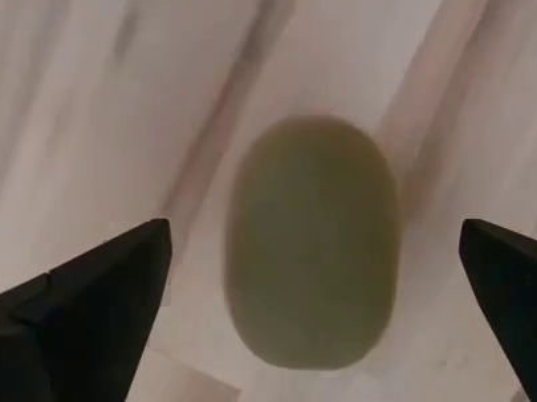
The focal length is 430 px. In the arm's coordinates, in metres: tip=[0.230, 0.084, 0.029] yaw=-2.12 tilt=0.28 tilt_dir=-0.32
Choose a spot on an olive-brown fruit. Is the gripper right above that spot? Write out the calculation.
Olive-brown fruit: pixel (313, 243)
Where the gripper would land: (320, 238)
Offset right in the image ~ -0.001 m
Offset up in the image ~ -0.002 m
Image right, in the arm's axes = (cos(yaw), sin(yaw)) = (cos(-2.12), sin(-2.12)) = (-0.522, -0.853)
Image up, in the arm's axes = (-sin(yaw), cos(yaw)) = (0.853, -0.522)
Move = offset right * image right + offset up * image up = -0.001 * (-0.522, -0.853) + (-0.002) * (0.853, -0.522) = (-0.001, 0.002) m
New position = tip + move = (0.230, 0.084) + (-0.001, 0.002) = (0.229, 0.086) m
Distance to move = sqrt((-0.001)**2 + 0.002**2) = 0.002 m
Lined up (within 0.02 m)? 0.002 < 0.02, so yes
